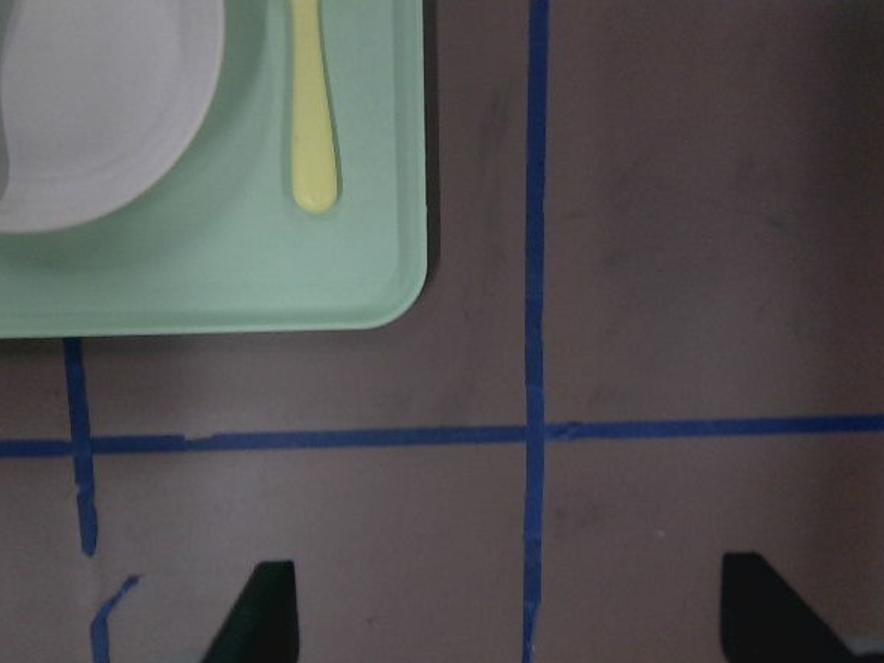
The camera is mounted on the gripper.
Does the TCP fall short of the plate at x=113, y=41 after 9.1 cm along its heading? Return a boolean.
true
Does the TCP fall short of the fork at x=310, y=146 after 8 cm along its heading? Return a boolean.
true
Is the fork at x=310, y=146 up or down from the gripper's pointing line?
up
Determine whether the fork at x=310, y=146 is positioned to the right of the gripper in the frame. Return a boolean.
false
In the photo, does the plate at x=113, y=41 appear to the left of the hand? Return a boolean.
true
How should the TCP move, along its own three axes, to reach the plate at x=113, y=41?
17.6 cm to the left, 17.4 cm up, 19.1 cm forward
